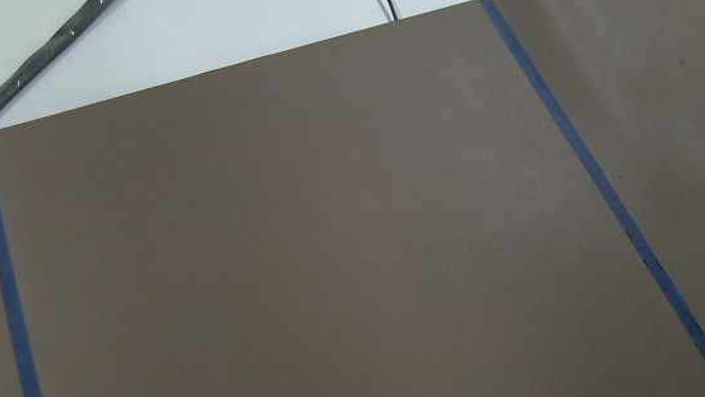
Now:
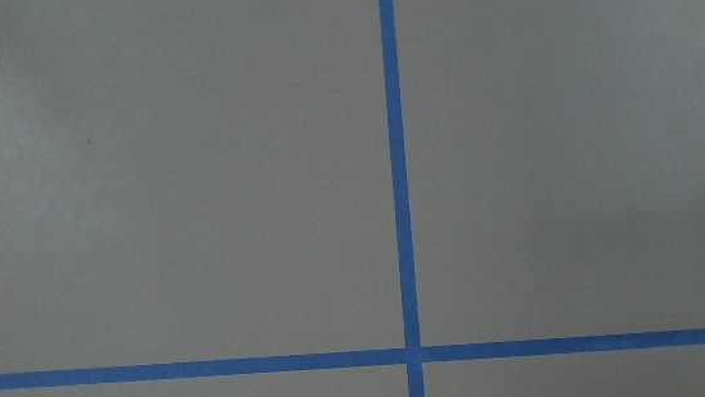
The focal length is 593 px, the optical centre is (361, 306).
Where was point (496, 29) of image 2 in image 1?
[148, 325]
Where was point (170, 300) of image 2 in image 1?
out of view
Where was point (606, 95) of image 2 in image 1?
[282, 364]
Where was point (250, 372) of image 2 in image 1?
out of view
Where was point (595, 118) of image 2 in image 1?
[277, 394]
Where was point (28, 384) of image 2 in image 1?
out of view
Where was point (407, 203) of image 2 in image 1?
out of view
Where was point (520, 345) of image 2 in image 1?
out of view
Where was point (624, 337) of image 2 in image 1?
out of view
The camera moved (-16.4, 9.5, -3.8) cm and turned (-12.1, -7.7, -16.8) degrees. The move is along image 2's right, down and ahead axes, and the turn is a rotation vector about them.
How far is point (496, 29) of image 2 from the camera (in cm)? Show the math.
Match in image 1: (148, 325)
Lens distortion: small
Corrected for the turn = (148, 325) rotated by (12.1, 7.7, 16.8) degrees = (251, 151)
Parallax in x = 251 − 496 = -245 px
Pixels from centre = 251 − 361 = -110 px
Depth = (focal length × move right − pixels from centre × move ahead) / parallax = (593 × (-16.4) − (-110) × (-3.8)) / (-245) = (-9725.2 − 418) / (-245) = -10143.2 / (-245) = 41.4 cm
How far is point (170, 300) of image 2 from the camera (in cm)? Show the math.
Match in image 1: out of view, so can't triangulate
Depth ≈ 38.8 cm
